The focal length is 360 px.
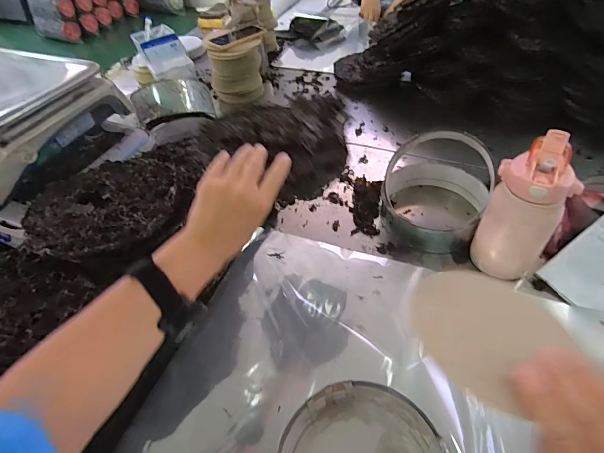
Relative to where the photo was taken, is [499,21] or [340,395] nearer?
[340,395]

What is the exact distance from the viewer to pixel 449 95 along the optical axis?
0.971 meters

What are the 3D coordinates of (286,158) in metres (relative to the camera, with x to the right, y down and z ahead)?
(-0.018, -0.080, 0.431)

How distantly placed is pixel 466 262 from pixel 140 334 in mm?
548

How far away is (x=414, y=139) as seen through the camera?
26.45 inches

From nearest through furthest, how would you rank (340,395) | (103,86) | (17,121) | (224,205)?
(224,205) < (340,395) < (17,121) < (103,86)

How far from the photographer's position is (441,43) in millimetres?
914

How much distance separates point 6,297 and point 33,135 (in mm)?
282

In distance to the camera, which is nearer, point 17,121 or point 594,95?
point 17,121

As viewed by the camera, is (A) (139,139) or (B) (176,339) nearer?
(B) (176,339)

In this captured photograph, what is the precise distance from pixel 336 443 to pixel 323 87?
37.79 inches

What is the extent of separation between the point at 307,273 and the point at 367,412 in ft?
0.813

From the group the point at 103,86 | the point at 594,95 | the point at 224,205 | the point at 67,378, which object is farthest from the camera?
the point at 594,95

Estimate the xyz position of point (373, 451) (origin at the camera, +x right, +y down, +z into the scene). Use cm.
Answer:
(9.6, 30.0, 47.7)

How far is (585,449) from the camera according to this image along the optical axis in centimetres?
19.5

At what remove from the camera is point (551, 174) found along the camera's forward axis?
0.472 meters

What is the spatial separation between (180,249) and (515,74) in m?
0.911

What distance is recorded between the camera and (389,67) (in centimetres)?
97.9

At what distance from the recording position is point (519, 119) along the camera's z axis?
904 mm

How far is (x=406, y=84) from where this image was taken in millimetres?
1115

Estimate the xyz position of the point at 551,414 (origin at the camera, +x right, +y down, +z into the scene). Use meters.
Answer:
(0.151, 0.114, 0.212)

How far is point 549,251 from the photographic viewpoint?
609 mm

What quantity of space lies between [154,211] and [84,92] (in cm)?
33.0
